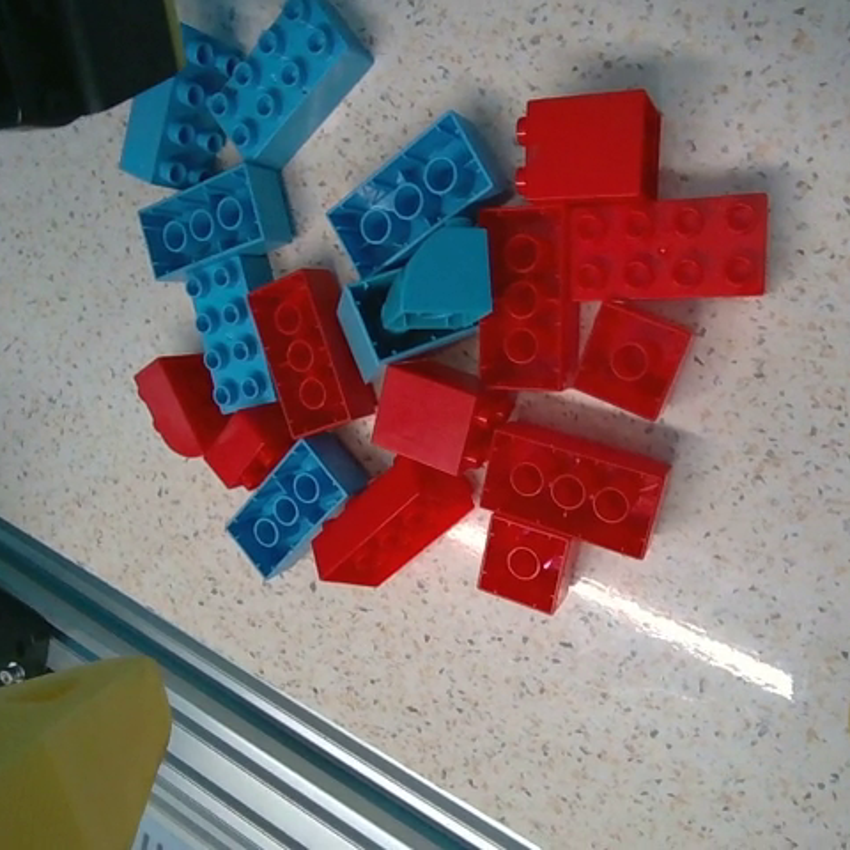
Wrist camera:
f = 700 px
Measured from the fingertips, the blue brick at 314,479 is 21.3 cm away.
Relative to the jaws and in their own frame, the blue lego at 307,62 is 7.5 cm to the left, 8.3 cm up and 23.2 cm forward.
